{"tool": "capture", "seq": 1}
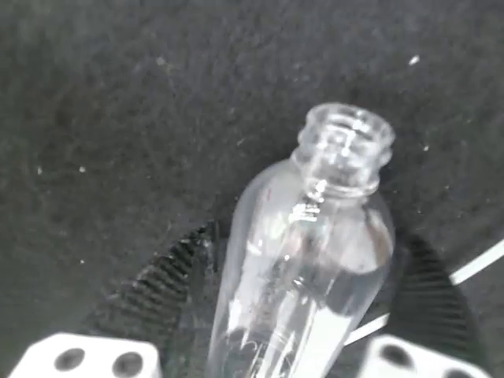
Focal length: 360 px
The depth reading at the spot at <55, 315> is 0.155 m.
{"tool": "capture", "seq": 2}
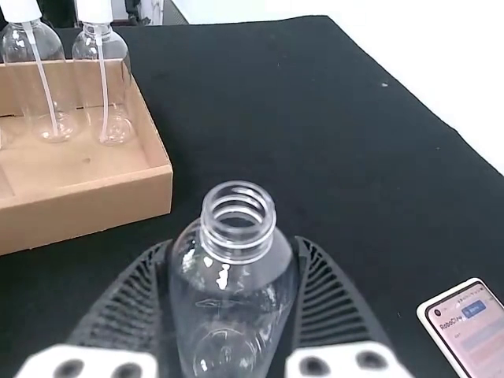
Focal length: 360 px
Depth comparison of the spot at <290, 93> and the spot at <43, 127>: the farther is the spot at <290, 93>.
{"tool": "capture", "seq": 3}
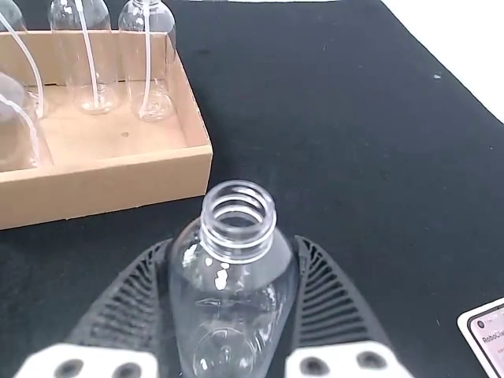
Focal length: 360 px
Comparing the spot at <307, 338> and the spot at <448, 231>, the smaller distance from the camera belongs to the spot at <307, 338>.
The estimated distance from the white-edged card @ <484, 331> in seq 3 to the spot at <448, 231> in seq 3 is 0.080 m.
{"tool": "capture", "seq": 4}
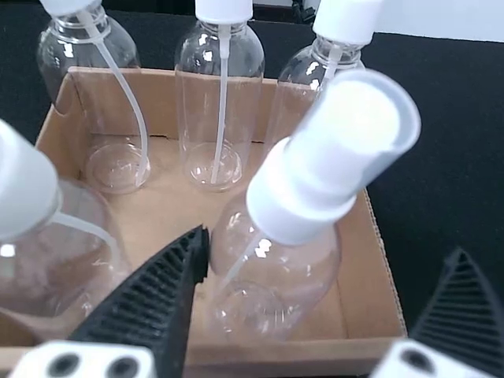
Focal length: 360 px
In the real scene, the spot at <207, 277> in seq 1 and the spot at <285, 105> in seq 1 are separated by 0.061 m, point to point.
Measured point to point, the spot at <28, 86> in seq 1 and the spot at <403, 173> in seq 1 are 0.105 m apart.
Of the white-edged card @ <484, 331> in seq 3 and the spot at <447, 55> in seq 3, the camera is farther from the spot at <447, 55> in seq 3.
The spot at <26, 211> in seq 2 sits 0.237 m from the camera.
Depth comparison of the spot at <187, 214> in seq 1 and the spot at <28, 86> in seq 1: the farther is the spot at <187, 214> in seq 1.
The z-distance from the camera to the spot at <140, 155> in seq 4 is 0.223 m.
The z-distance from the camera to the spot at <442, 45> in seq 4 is 0.346 m.
